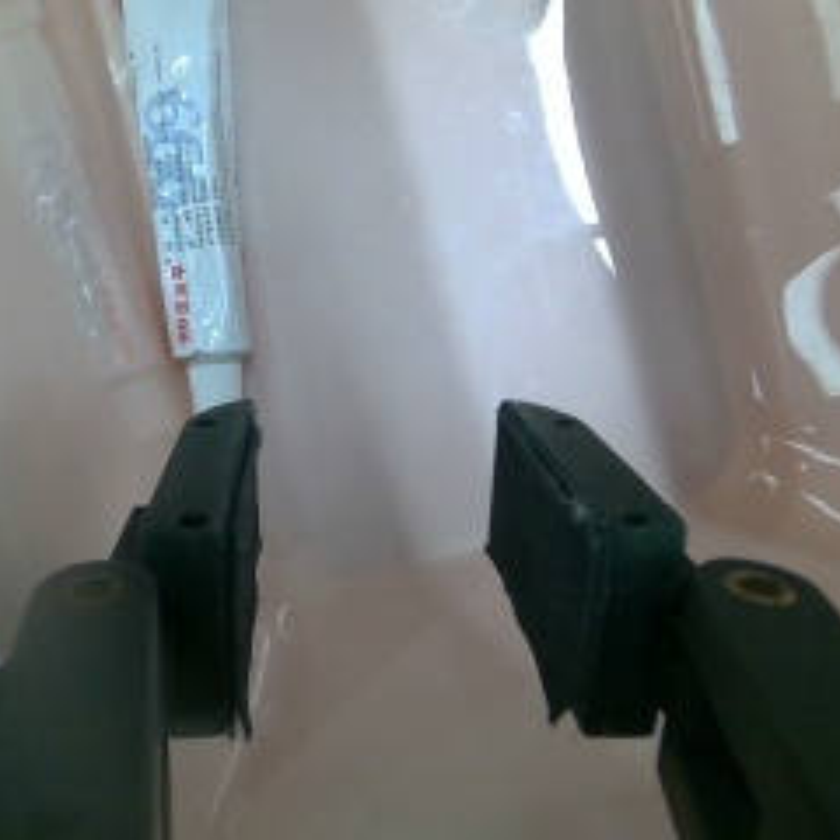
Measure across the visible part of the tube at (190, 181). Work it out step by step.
True span: about 2.3 cm
Opposite edges: (147, 184), (231, 179)
Span in the image = sqrt((231 - 147)^2 + (184 - 179)^2) = 84 px
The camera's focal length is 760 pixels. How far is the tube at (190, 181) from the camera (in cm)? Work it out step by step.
Depth = focal length * true span / span in the image = 760 * 2.3 / 84 = 20.8 cm
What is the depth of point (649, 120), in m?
0.203
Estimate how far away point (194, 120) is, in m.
0.205
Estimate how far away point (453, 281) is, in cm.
21.6
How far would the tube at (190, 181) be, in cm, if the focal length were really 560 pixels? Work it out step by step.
Depth = focal length * true span / span in the image = 560 * 2.3 / 84 = 15.3 cm
